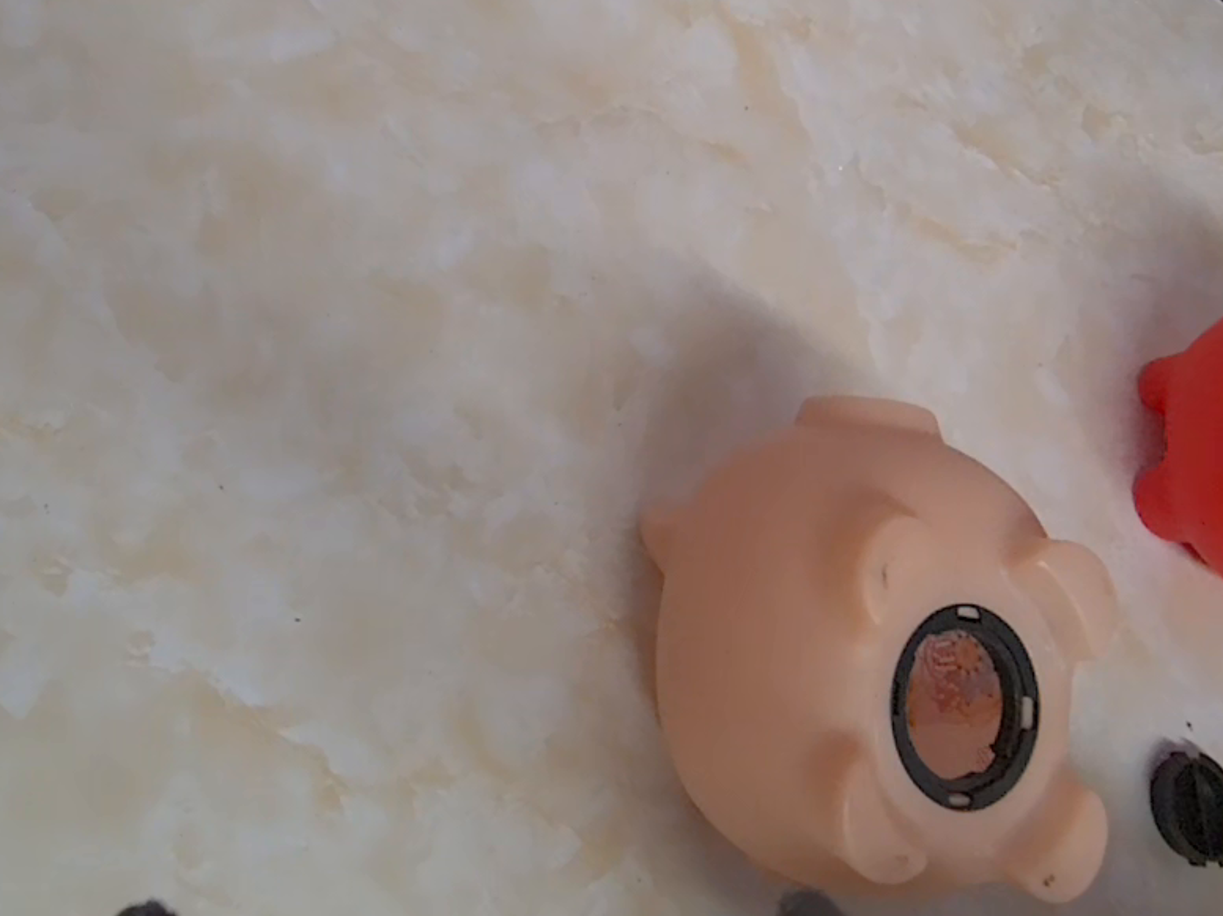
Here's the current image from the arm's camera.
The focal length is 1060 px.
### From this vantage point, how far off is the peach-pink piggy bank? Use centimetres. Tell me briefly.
The camera is separated from the peach-pink piggy bank by 23.8cm.

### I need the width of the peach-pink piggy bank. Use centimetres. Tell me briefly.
The peach-pink piggy bank measures 10.5cm across.

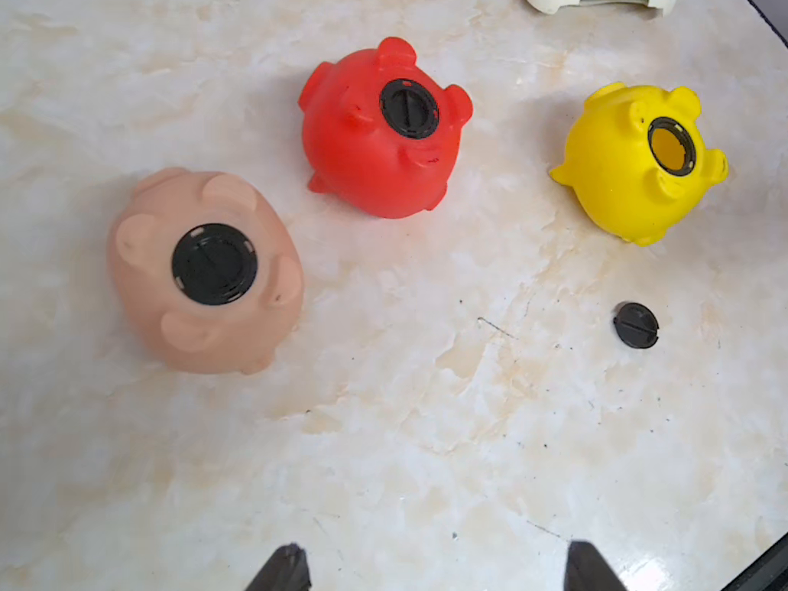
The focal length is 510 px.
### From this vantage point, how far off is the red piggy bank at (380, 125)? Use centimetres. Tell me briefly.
The camera is separated from the red piggy bank at (380, 125) by 33.4cm.

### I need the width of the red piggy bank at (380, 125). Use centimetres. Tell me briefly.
The red piggy bank at (380, 125) measures 11.7cm across.

